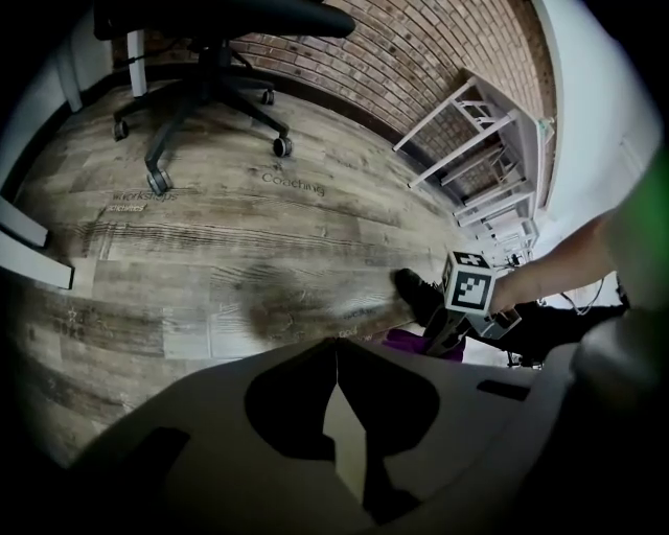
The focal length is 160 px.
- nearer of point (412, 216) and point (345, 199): point (345, 199)
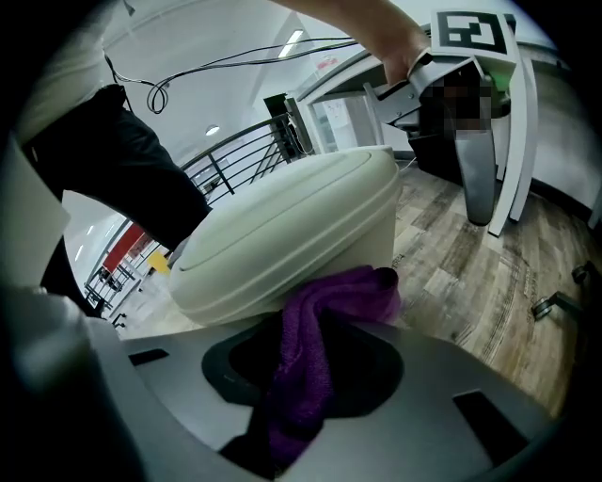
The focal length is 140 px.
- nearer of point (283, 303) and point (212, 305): point (212, 305)
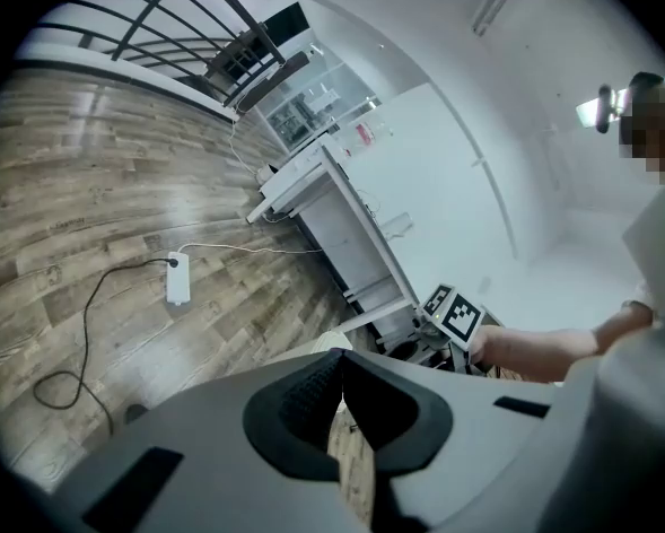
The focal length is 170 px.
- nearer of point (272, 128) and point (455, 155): point (455, 155)
